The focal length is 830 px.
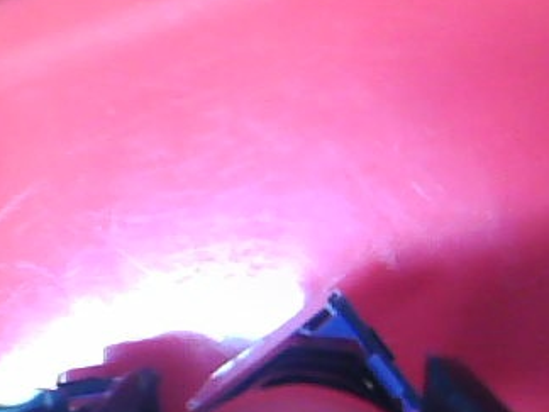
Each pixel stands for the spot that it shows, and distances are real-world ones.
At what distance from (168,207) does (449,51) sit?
77 millimetres

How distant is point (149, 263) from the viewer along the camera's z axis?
8.06 inches

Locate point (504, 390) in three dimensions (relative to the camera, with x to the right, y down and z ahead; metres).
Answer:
(0.052, 0.042, 0.189)

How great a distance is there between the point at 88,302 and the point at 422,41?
10.3 cm

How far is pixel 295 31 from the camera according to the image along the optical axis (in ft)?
0.657

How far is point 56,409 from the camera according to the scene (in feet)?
0.547

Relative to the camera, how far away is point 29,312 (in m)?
0.210

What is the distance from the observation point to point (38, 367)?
0.209 metres

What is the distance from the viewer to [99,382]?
0.198 metres

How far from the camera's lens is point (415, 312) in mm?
193

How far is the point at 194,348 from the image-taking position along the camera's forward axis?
0.202 metres

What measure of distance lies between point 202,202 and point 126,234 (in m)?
0.021

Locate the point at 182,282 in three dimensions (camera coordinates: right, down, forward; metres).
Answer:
(-0.022, 0.019, 0.203)

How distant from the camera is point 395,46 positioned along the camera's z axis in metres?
0.196

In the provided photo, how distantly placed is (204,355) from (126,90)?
0.068 metres

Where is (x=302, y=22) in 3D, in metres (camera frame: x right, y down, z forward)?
(0.007, -0.044, 0.200)

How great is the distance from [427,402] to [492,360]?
0.301 feet

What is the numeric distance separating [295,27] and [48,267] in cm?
8.5
